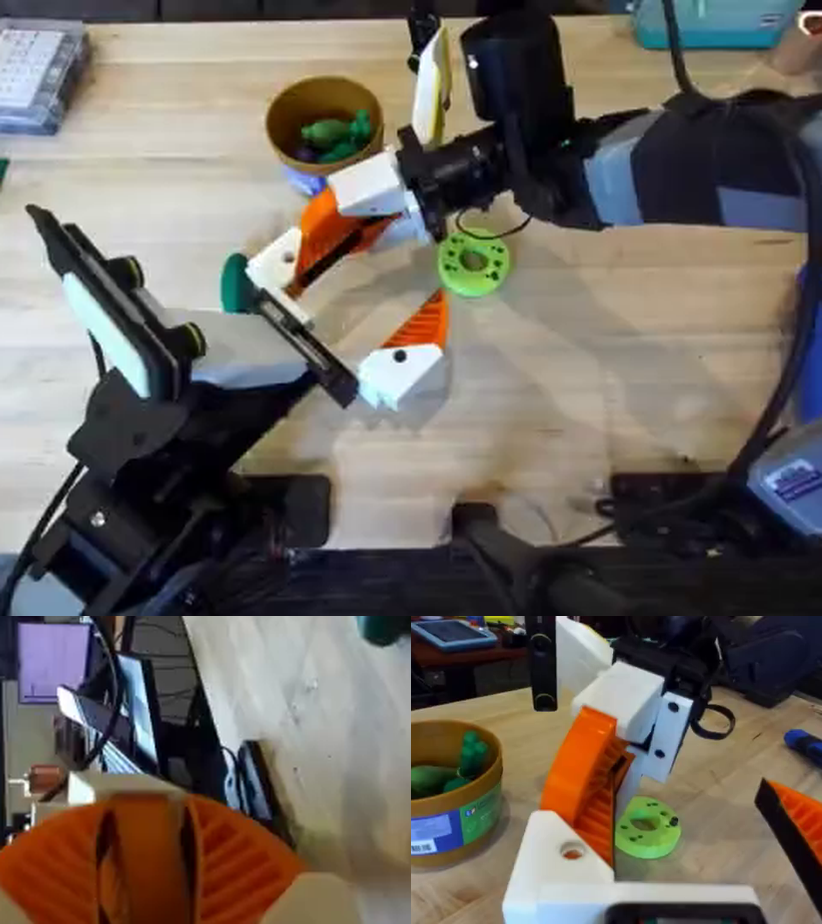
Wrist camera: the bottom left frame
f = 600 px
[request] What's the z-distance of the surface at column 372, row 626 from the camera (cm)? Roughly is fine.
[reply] The camera is 31 cm from the surface at column 372, row 626.
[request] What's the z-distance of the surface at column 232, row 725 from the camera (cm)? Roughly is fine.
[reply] The camera is 56 cm from the surface at column 232, row 725.
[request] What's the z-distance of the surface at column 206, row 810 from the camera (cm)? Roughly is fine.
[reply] The camera is 16 cm from the surface at column 206, row 810.
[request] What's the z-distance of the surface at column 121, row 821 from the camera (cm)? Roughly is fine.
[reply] The camera is 16 cm from the surface at column 121, row 821.
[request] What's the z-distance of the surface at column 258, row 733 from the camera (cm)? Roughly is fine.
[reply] The camera is 50 cm from the surface at column 258, row 733.
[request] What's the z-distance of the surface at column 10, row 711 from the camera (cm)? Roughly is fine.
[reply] The camera is 323 cm from the surface at column 10, row 711.
